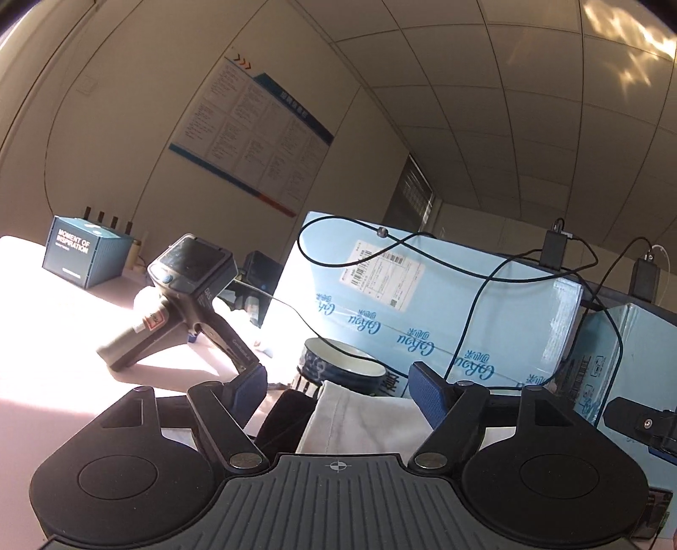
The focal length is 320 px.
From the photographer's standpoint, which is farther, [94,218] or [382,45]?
[382,45]

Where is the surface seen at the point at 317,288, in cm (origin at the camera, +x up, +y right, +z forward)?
(0.6, -3.8, 52.2)

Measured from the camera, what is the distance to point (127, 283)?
0.554 m

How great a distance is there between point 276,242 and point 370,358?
200.3 cm

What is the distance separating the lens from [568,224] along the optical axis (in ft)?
9.927

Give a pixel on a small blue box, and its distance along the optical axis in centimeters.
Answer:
(84, 254), 39.0 centimeters

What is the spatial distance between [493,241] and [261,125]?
10.673 feet

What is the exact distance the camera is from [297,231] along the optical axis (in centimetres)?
243.1

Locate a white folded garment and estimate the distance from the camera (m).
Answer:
(364,422), 0.168 m

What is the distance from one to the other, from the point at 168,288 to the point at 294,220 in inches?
84.34

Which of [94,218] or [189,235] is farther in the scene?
[94,218]

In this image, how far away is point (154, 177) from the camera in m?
1.432

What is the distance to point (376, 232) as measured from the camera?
1.429 feet

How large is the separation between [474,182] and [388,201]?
3.600 feet

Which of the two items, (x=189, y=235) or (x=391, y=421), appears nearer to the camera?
(x=391, y=421)

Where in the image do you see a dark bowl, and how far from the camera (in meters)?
(338,370), 0.353 meters

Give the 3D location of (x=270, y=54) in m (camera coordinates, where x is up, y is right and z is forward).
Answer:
(1.585, -0.469, 1.642)

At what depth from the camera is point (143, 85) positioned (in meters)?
1.152

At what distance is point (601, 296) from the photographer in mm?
326

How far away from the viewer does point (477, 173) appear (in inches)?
122.12
